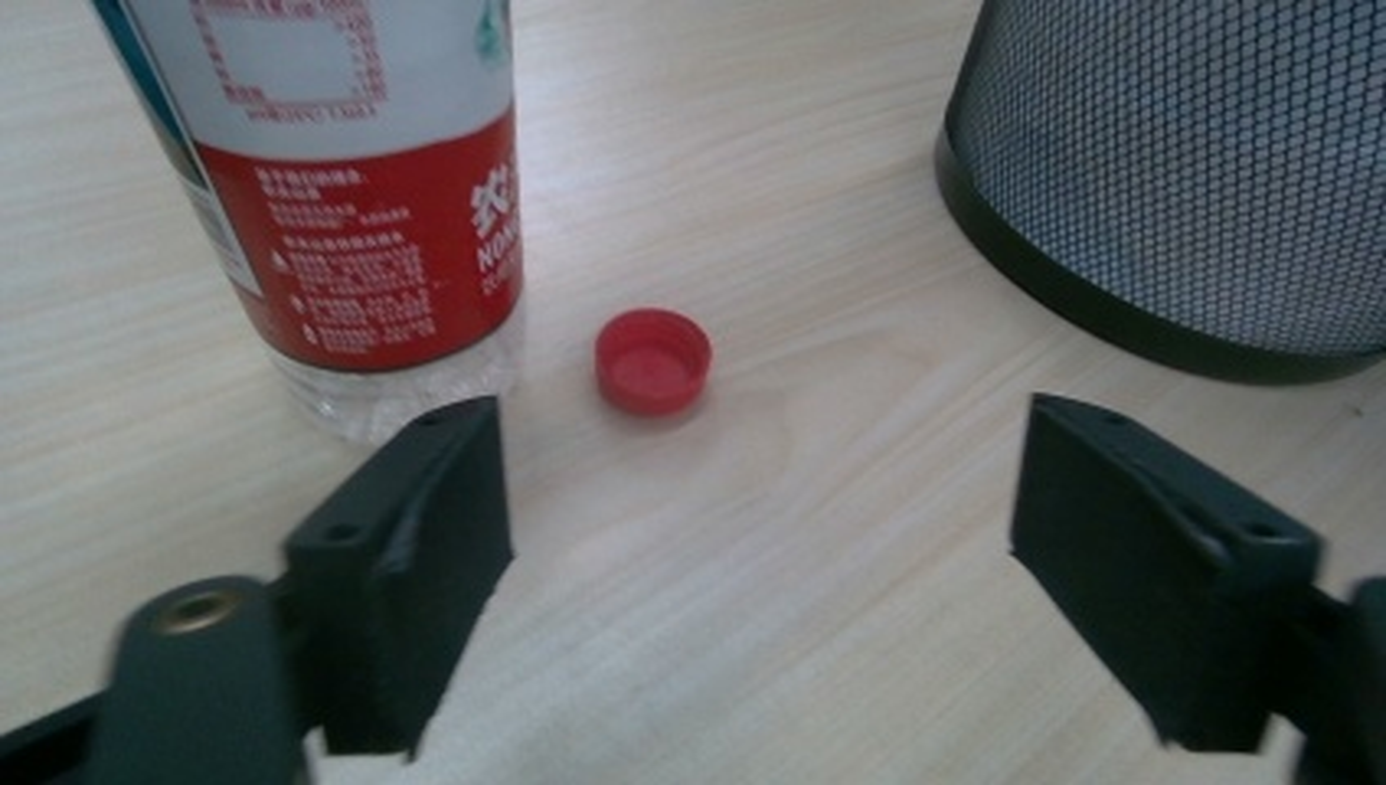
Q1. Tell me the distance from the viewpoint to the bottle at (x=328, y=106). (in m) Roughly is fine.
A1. 0.11 m.

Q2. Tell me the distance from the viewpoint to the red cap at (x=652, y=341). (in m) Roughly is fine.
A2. 0.21 m.

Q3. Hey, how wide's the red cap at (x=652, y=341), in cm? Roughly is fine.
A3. 3 cm.

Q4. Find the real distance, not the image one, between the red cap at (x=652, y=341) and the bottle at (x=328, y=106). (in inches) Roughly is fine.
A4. 5 in.

